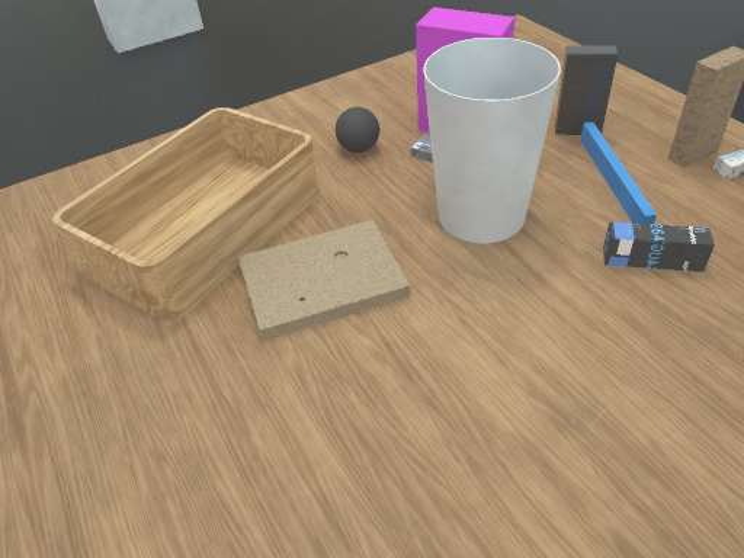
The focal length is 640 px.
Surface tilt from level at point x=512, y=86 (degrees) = 85 degrees
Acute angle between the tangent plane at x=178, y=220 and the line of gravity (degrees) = 90 degrees
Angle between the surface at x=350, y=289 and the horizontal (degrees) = 0 degrees
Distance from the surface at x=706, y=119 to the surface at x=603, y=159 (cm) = 8.7 cm
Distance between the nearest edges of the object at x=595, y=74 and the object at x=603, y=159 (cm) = 0.7 cm
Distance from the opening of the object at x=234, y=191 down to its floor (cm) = 5.1 cm
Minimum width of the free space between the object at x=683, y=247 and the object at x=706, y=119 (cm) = 11.6 cm
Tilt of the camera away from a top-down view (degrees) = 46 degrees
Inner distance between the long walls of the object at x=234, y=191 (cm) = 10.6 cm
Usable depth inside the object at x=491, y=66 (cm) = 13.1 cm
